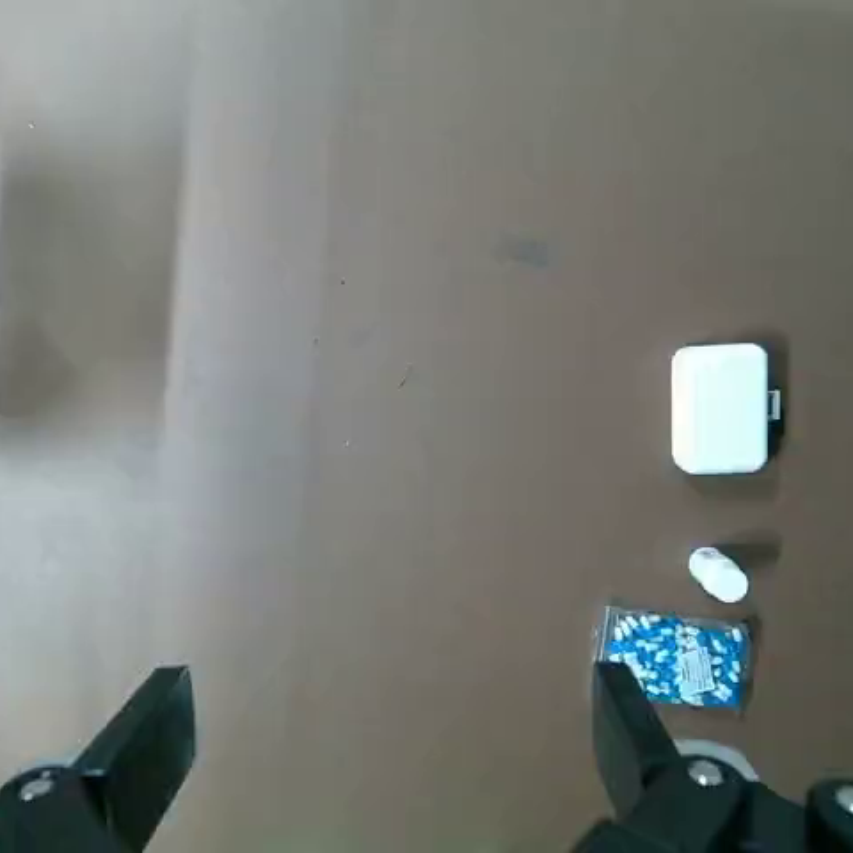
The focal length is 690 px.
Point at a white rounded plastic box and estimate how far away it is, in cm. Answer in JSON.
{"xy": [718, 409], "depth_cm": 57.2}
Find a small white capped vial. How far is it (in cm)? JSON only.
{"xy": [718, 573], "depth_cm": 57.7}
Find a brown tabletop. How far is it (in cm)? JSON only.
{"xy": [400, 535], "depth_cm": 62.6}
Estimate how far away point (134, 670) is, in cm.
65.0
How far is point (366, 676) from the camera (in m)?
0.64
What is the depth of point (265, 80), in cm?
57.8
